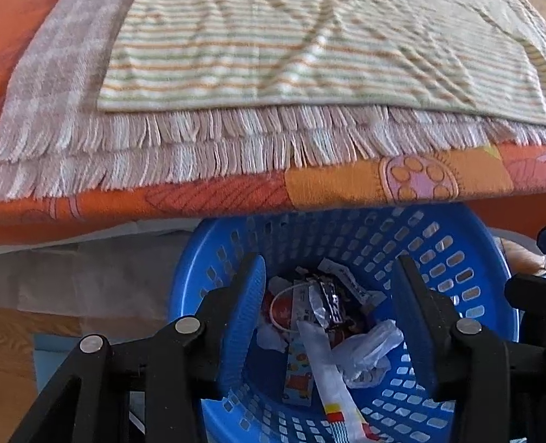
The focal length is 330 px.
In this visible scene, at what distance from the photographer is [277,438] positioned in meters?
0.22

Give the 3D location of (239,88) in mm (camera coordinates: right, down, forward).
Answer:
(-22, -80, 191)

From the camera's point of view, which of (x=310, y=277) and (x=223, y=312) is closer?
(x=223, y=312)

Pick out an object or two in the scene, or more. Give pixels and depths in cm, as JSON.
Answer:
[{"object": "dark candy bar wrapper", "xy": [327, 304], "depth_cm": 40.8}, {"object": "striped towel", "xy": [314, 15], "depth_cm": 22.1}, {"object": "bed", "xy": [195, 193], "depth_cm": 17.0}, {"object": "fringed cloth", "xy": [54, 53], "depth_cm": 19.4}, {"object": "blue perforated basket", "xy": [466, 269], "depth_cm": 25.3}]

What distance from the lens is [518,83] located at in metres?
0.23

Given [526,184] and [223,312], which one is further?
[526,184]

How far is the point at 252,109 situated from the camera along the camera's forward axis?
0.622 ft

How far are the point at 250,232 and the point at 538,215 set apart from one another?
0.35 m

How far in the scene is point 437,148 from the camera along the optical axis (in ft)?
0.63

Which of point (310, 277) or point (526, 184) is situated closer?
point (526, 184)

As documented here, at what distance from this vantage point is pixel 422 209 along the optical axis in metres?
0.27

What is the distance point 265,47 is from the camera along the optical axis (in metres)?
0.20

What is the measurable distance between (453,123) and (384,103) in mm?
57

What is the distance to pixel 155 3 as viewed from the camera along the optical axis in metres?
0.21

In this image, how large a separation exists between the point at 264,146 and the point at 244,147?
11mm

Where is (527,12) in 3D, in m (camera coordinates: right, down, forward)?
(0.357, -0.294, 0.302)

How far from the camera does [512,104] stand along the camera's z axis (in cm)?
21.6

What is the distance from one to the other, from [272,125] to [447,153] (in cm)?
11.5
